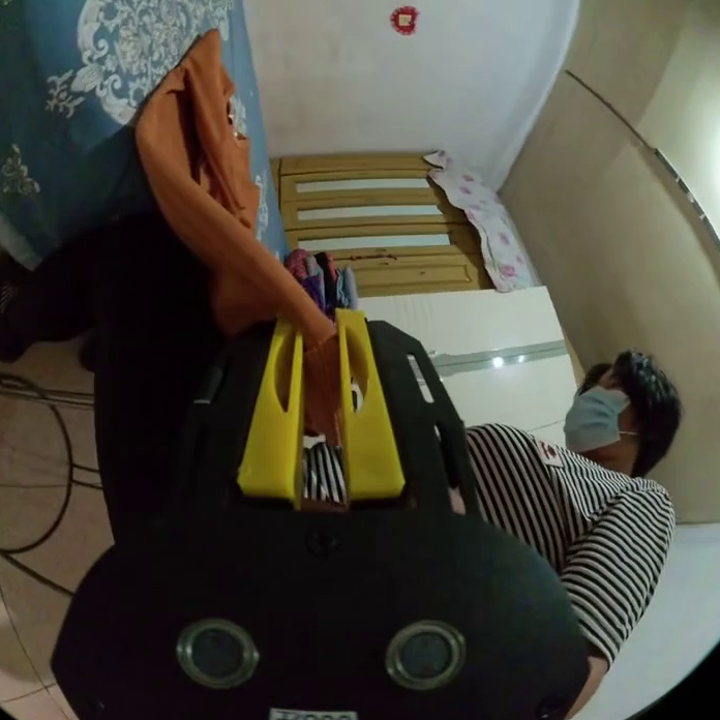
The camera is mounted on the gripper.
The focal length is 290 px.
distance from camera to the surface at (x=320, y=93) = 2240 millimeters
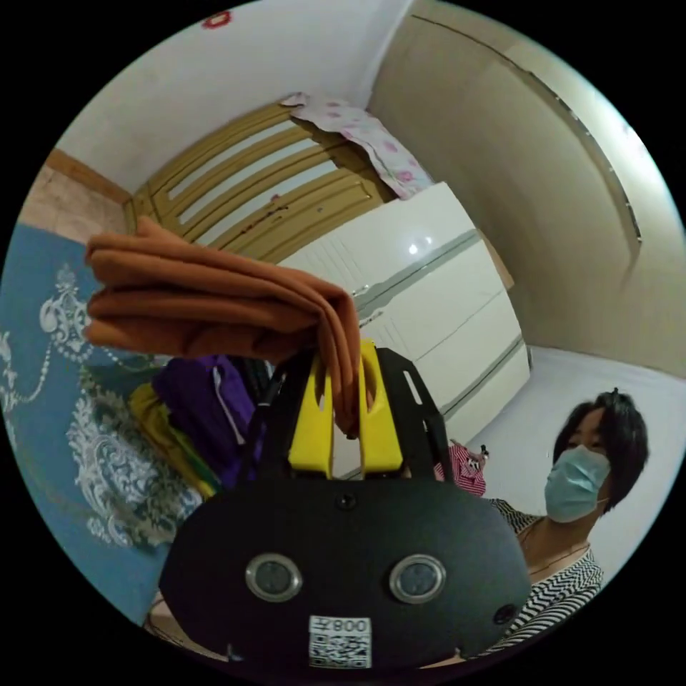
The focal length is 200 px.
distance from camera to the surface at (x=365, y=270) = 1497 millimeters
